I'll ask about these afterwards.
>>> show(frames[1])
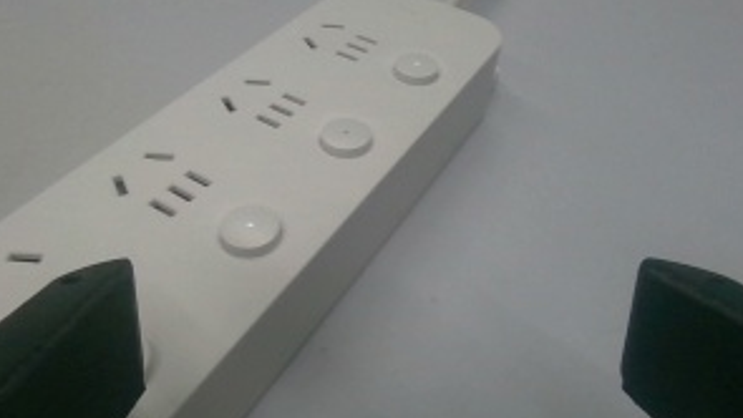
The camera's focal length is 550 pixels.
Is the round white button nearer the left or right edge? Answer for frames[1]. Left
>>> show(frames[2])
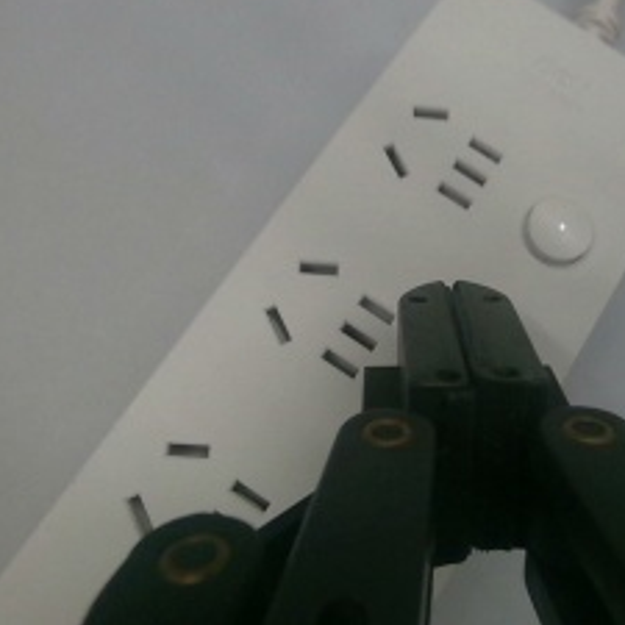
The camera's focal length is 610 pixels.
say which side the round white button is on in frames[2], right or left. Right
